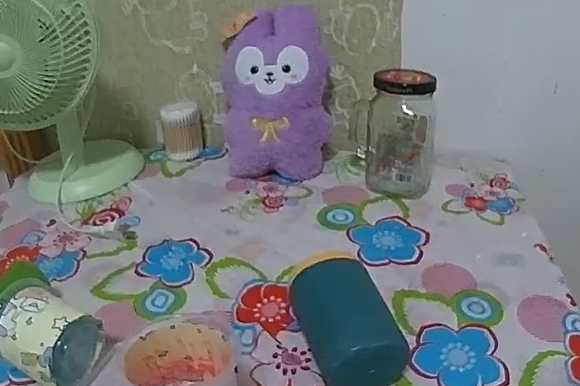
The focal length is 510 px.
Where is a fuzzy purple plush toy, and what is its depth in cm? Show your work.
Location: (273, 67)
Edge pixels: (225, 96), (324, 90)
Apparent span = √((324 - 225)² + (96 - 90)²) = 99 px
Physical span ≈ 12.4 cm
Distance = focal length · physical span / apparent span = 510 · 12.4 / 99 = 63.9 cm
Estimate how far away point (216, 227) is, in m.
0.55
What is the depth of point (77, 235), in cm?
54.0
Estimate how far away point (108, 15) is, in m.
0.64
